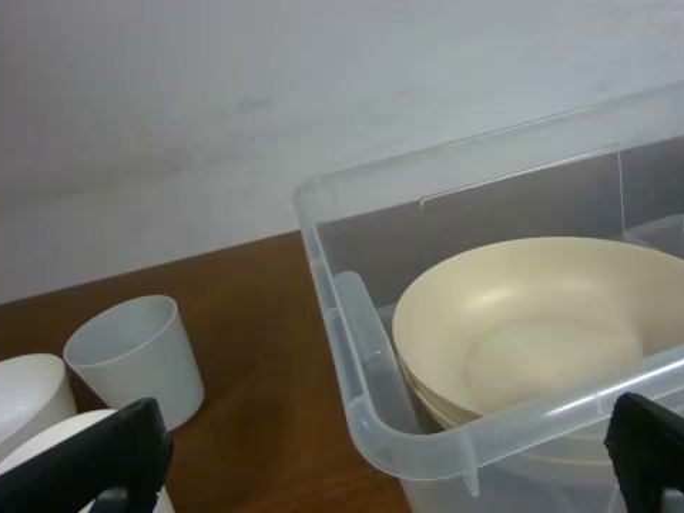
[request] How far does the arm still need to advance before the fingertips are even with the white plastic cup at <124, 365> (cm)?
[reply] Approx. 16.2 centimeters.
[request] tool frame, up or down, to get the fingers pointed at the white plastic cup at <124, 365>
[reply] Down.
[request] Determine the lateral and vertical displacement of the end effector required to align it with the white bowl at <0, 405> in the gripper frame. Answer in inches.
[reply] Left: 12.5 inches, down: 7.8 inches.
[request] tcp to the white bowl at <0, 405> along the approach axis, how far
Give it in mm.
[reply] Approx. 207 millimeters.
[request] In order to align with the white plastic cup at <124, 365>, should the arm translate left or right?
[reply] Left.
